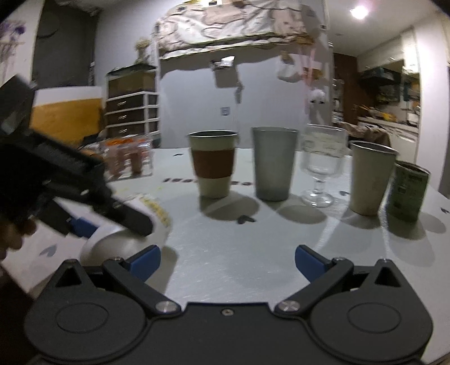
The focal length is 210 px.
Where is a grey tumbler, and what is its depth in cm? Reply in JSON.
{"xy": [274, 143], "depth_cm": 29.0}
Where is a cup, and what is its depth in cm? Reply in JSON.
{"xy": [213, 148], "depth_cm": 30.1}
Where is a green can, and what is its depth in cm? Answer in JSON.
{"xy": [407, 200], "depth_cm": 23.9}
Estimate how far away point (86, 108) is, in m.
1.19
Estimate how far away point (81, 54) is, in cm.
104.5
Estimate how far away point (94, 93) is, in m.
1.24
